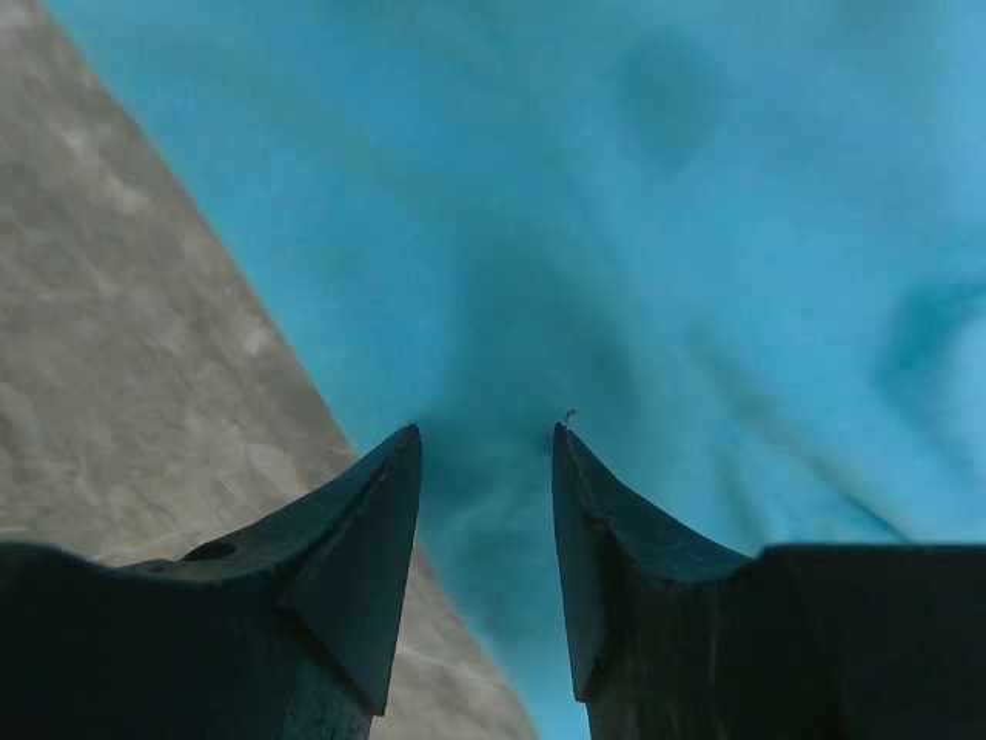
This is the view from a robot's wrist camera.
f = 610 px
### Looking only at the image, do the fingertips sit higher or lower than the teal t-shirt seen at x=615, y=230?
In the image, the fingertips appear lower than the teal t-shirt seen at x=615, y=230.

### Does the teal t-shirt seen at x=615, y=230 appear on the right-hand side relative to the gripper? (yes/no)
Yes

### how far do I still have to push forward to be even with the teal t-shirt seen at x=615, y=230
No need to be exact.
Looks like 3 centimetres.

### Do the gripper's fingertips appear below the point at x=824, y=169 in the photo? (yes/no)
Yes.

